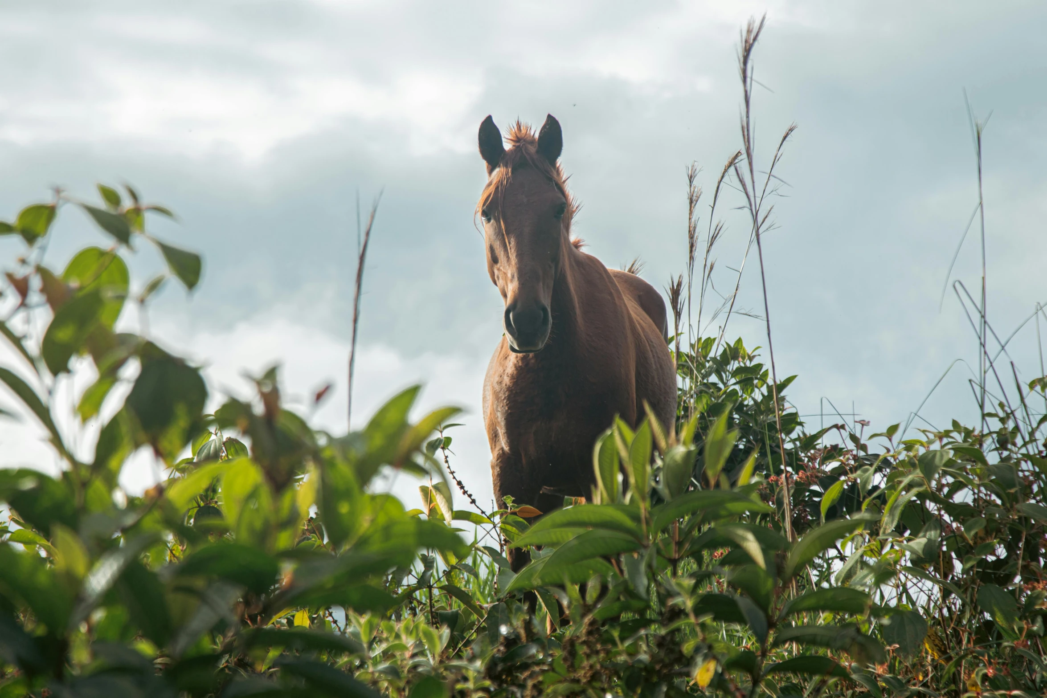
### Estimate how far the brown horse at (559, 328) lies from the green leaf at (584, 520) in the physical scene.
The distance is about 1.53 m.

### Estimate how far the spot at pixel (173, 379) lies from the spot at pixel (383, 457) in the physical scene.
The distance is about 0.22 m.

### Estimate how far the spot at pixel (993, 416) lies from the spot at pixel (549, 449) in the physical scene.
The distance is about 1.10 m.

